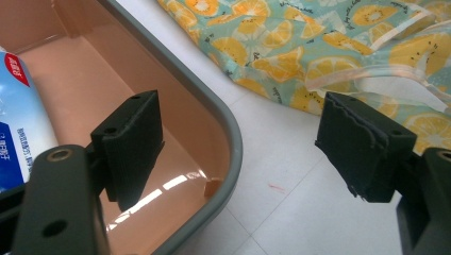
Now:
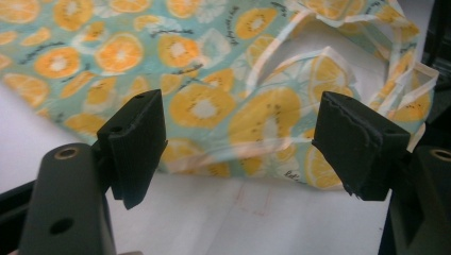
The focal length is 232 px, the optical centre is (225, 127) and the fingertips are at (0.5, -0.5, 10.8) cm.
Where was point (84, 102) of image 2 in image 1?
[235, 29]
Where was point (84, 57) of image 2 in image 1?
[222, 7]
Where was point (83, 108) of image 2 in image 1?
[233, 34]
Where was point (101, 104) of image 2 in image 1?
[247, 34]
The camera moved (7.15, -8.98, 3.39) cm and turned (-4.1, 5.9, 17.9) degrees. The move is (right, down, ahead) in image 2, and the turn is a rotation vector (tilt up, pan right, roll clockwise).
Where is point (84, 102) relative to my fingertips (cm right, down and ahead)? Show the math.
Same point in image 1: (235, 29)
Lens distortion: small
Without the rotation = (235, 29) rotated by (4.1, -5.9, -17.9) degrees = (177, 14)
Shift in x = 177 - 84 = 93 px
Pixels from centre = 177 - 225 = -48 px
Depth = (focal length * move right - pixels from centre * move ahead) / shift = (232 * 7.15 - (-48) * 3.39) / 93 = (1658.8 - (-162.72)) / 93 = 1821.52 / 93 = 19.6 cm
Right of the camera ~ -12.1 cm
Down from the camera ~ -2.2 cm
Offset = (right, down, depth) - fingertips = (-12.1, -2.2, 19.6) - (0.5, -0.5, 10.8) = (-12.6, -1.7, 8.8) cm
If I closed now, would that point be between the fingertips? no
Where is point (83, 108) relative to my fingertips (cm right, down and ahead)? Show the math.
Same point in image 1: (233, 34)
Lens distortion: small
Without the rotation = (233, 34) rotated by (4.1, -5.9, -17.9) degrees = (176, 19)
Shift in x = 176 - 83 = 93 px
Pixels from centre = 176 - 225 = -49 px
Depth = (focal length * move right - pixels from centre * move ahead) / shift = (232 * 7.15 - (-49) * 3.39) / 93 = (1658.8 - (-166.11)) / 93 = 1824.91 / 93 = 19.6 cm
Right of the camera = (x - centre x) * depth / focal length = (83 - 225) * 19.6 / 232 = -12.0 cm
Down from the camera = (y - centre y) * depth / focal length = (108 - 127) * 19.6 / 232 = -1.6 cm
Offset = (right, down, depth) - fingertips = (-12.0, -1.6, 19.6) - (0.5, -0.5, 10.8) = (-12.5, -1.1, 8.8) cm
If I closed now, would that point be between the fingertips? no
